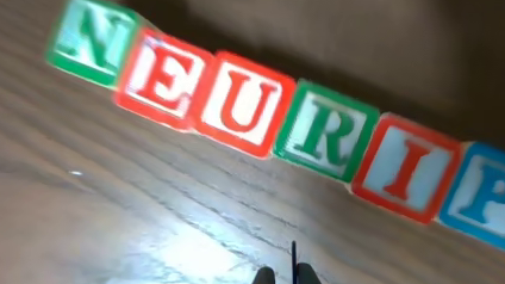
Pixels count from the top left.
Can you tell whether the green-edged cube at 323,137 is broader than 6 cm? No
Need depth of the green-edged cube at 323,137 from the camera. (Unit: cm) 13.4
